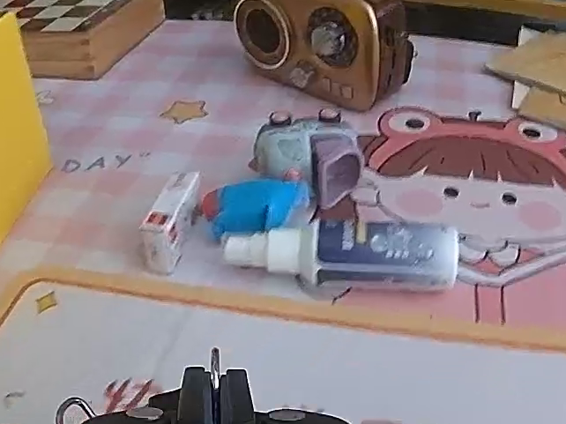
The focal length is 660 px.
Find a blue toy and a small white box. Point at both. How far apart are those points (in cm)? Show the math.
Blue toy: pixel (256, 206), depth ≈ 35.0 cm
Small white box: pixel (169, 219), depth ≈ 34.2 cm
Difference in the image plane ≈ 4.6 cm
Depth difference = 35.0 − 34.2 = 0.8 cm
Straight-line distance = √(difference in the image plane² + depth difference²) = √(4.6² + 0.8²) = 4.7 cm
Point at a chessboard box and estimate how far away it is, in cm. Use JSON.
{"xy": [57, 17], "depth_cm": 56.7}
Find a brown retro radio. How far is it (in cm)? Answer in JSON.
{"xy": [322, 43], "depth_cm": 44.1}
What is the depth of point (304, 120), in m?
0.39
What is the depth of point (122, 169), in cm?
44.0
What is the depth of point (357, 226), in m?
0.32
